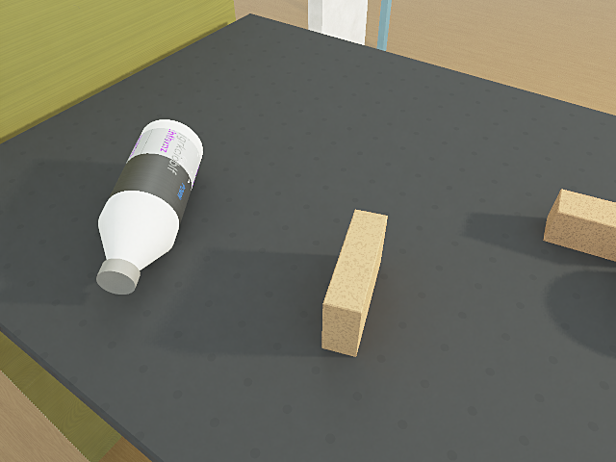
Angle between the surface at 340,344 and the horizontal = 90°
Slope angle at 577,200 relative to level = 0°
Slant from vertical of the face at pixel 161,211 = 39°
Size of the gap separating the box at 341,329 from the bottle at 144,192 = 149 mm
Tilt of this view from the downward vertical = 44°
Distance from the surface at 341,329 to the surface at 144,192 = 202 mm
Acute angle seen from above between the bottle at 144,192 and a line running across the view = 88°
